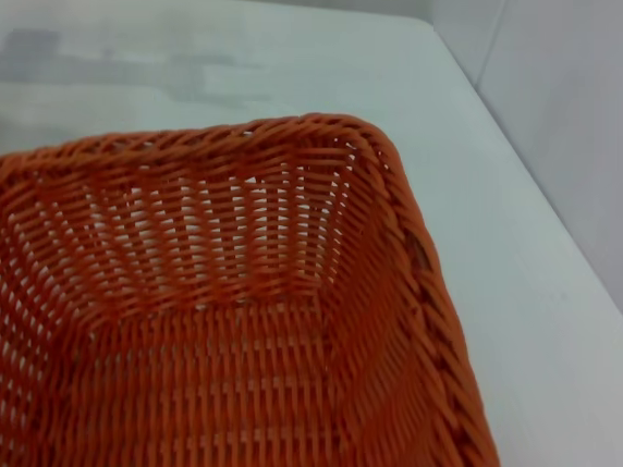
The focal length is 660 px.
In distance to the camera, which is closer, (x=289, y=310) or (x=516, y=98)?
(x=289, y=310)

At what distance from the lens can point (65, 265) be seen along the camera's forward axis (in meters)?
0.33

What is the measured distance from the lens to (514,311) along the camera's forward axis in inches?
17.06

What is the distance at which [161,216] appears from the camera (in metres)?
0.34

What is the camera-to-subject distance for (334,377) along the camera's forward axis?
34.8 centimetres

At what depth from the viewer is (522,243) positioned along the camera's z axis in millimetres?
493

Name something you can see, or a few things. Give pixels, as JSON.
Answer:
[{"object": "orange basket", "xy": [407, 237]}]

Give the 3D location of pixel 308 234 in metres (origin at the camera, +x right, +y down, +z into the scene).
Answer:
(-0.002, 0.001, 0.364)

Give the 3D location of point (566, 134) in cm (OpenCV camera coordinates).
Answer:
(19.7, -7.7, 51.5)

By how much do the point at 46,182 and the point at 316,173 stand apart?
0.13 meters

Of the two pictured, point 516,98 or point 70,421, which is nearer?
point 70,421

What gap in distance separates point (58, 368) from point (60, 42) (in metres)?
0.40

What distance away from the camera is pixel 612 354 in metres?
0.41

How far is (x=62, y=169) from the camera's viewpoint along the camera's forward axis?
30.3cm

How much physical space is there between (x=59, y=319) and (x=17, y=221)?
0.06 metres

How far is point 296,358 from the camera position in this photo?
35.9 centimetres

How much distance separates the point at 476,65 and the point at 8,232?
515 millimetres

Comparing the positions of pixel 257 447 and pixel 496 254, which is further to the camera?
pixel 496 254
